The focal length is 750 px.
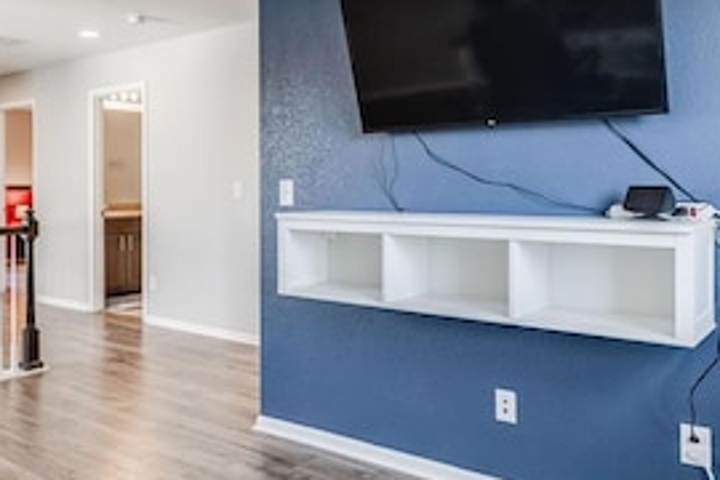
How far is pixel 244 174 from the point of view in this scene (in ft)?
18.4

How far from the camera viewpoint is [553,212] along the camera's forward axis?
2.87 metres

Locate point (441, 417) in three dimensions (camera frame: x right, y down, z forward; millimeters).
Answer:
(296, 705, 3204)

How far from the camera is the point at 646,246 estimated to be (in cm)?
256

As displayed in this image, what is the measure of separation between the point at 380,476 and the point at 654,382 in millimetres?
1137

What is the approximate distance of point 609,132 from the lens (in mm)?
2768

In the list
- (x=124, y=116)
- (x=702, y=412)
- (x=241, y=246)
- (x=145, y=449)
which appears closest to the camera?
(x=702, y=412)

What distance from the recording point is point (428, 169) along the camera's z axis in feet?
10.4

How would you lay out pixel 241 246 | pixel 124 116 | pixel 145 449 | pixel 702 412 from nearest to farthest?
pixel 702 412, pixel 145 449, pixel 241 246, pixel 124 116

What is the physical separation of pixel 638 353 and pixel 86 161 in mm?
5355

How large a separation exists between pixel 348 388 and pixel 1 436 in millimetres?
1691

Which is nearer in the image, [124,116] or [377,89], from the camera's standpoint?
[377,89]

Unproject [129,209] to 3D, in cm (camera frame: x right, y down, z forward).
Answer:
(-246, -33, 761)

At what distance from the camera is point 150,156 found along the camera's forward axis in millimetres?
6184

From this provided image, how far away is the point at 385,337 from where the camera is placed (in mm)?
3319

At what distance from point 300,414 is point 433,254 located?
1.05 m

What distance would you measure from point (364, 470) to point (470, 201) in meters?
1.22

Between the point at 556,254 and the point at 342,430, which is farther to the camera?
the point at 342,430

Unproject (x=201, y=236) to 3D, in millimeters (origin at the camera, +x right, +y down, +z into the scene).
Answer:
(-1306, -39, 5921)

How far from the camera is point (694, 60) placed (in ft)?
8.54

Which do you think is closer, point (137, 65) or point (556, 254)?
point (556, 254)

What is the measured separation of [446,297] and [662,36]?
121cm

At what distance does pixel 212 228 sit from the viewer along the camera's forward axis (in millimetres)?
5847
